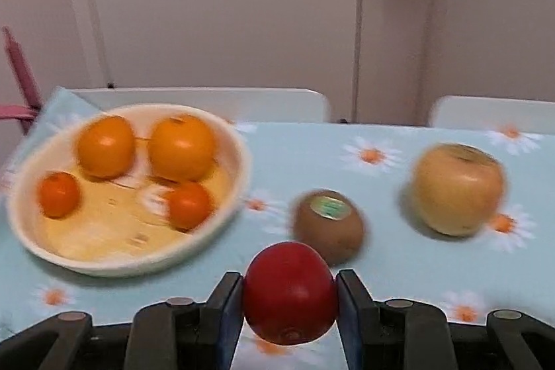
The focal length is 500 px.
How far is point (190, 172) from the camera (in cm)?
40.1
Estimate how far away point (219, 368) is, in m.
0.105
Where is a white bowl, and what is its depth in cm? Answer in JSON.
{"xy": [57, 153], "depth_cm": 42.3}
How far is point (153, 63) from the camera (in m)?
1.455
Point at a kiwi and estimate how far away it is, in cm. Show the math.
Position in the image: (329, 222)
Edges: (299, 201), (360, 248)
Span in the image = sqrt((360 - 299)**2 + (248 - 201)**2) = 77 px
Actual span ~ 5.5 cm
Depth = focal length * actual span / span in the image = 500 * 5.5 / 77 = 35.7 cm
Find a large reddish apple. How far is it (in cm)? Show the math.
Position in the image: (288, 294)
Edges: (290, 241), (290, 345)
Span in the image = 345 - 241 = 104 px
Actual span ~ 3.1 cm
Depth = focal length * actual span / span in the image = 500 * 3.1 / 104 = 14.9 cm
